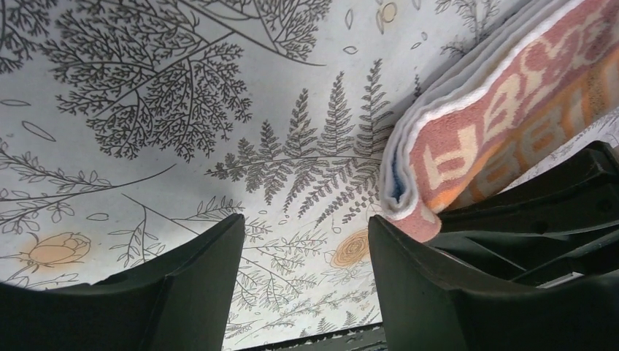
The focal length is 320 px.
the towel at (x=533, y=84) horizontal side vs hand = Right.
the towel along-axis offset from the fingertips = 8.0 centimeters.
